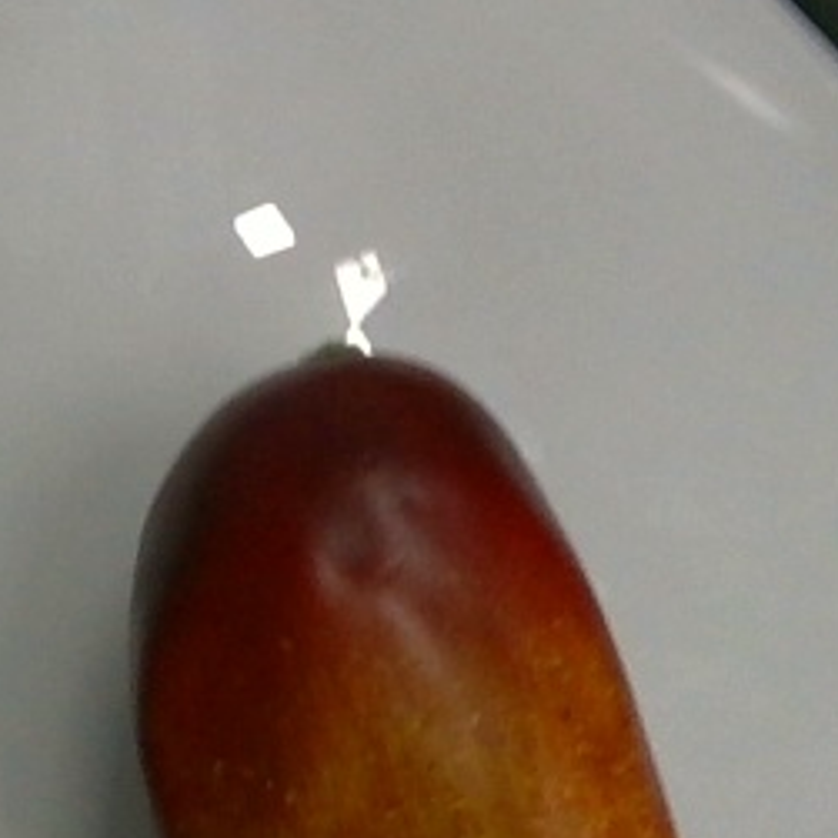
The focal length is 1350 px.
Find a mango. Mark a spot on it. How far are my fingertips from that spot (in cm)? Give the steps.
Where the fingertips would meet: pixel (447, 543), depth: about 10.0 cm
Mango: pixel (398, 749), depth: about 14.3 cm
Ahead = object depth - fingertip depth = 14.3 - 10.0 = 4.3 cm
Right of the fingertips: about -0.1 cm
Down from the fingertips: about 3.2 cm
Total distance = sqrt(ahead^2 + right^2 + down^2) = sqrt(4.3^2 + (-0.1)^2 + 3.2^2) = 5.4 cm
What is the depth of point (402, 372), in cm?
18.0
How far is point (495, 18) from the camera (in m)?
0.285
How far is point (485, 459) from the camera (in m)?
0.171
